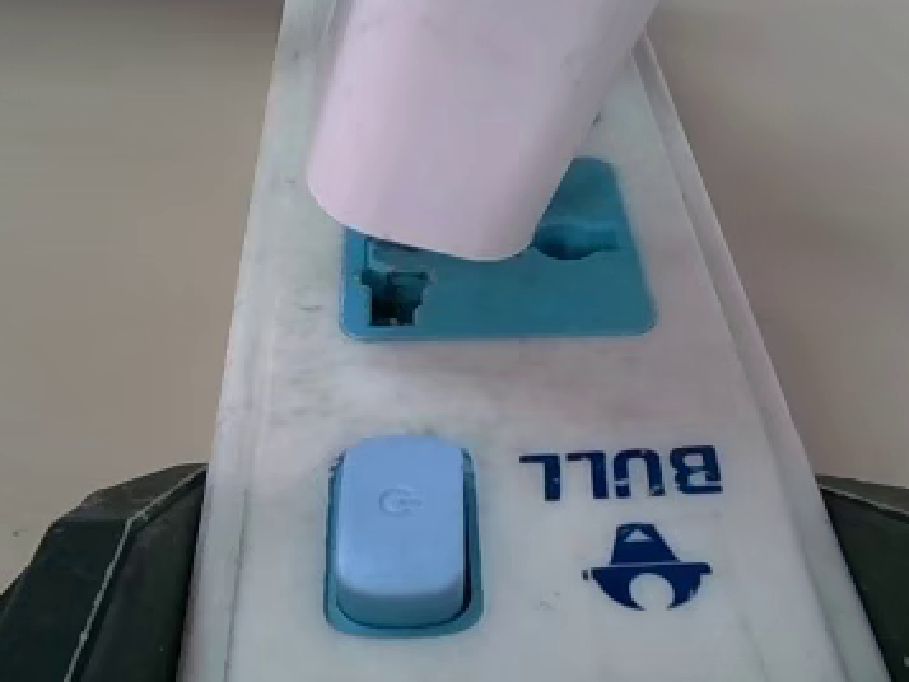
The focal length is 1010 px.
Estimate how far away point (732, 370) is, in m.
0.097
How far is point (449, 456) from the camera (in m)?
0.086
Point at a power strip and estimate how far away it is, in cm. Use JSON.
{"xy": [515, 563], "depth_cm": 8.2}
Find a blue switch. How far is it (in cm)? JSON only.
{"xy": [393, 535], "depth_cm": 8.0}
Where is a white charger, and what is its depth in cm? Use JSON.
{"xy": [502, 11], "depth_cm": 7.9}
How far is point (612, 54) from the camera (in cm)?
8.3
